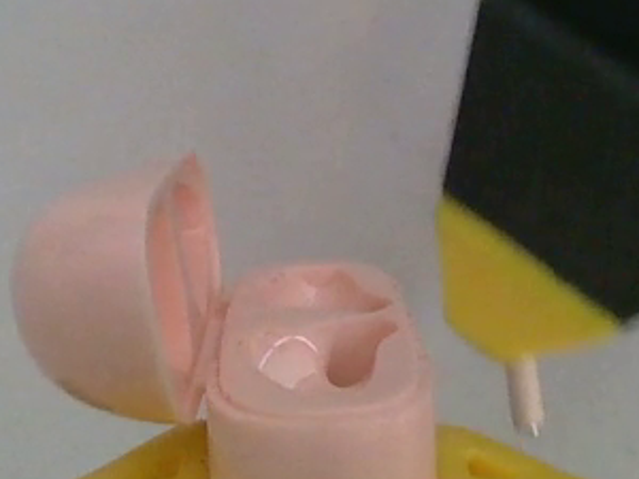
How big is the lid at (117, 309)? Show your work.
True span: about 2.1 cm
Endpoints: (117, 179), (117, 411)
Span in pixels = 411 - 179 = 232 px
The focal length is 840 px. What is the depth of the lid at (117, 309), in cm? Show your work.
Depth = focal length * true span / span in pixels = 840 * 2.1 / 232 = 7.6 cm
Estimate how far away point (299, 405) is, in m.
0.066
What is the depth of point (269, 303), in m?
0.087
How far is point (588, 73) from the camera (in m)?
0.125
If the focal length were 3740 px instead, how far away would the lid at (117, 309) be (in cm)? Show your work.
Depth = focal length * true span / span in pixels = 3740 * 2.1 / 232 = 33.9 cm
